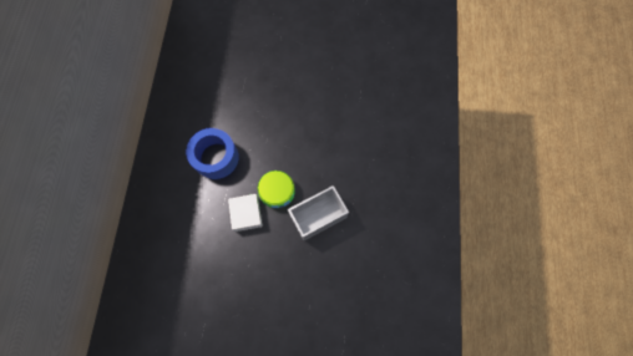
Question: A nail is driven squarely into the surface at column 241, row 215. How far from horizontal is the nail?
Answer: 90 degrees

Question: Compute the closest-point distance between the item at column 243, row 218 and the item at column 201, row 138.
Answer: 6.7 centimeters

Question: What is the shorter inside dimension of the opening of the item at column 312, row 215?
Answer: 6.2 centimeters

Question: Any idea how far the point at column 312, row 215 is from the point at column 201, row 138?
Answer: 32.0 centimeters

